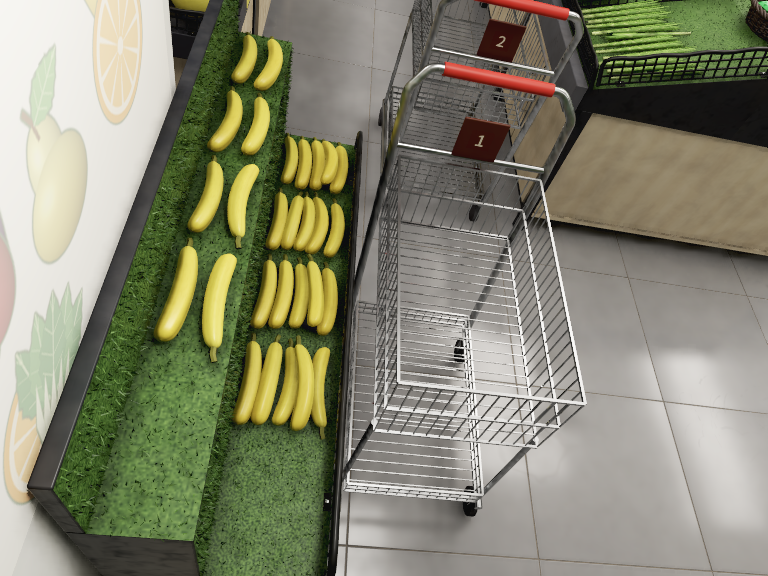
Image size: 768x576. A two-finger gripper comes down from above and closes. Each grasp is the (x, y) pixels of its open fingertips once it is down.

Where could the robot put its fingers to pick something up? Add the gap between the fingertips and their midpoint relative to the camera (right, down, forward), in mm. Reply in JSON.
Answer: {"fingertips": [[236, 60], [260, 65]], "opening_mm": 52, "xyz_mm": [-295, -489, 1287]}

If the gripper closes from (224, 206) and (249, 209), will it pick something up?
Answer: Yes

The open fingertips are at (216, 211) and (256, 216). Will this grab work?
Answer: No

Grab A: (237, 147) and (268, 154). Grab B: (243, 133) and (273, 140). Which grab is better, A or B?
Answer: B

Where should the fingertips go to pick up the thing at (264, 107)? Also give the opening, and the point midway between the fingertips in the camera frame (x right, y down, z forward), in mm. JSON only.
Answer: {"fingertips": [[247, 127], [273, 132]], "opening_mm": 50, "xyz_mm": [-245, -313, 1171]}

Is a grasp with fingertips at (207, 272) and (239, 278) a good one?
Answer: No

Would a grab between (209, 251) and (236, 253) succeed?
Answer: No

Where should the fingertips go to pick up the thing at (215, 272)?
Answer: [[196, 306], [231, 310]]

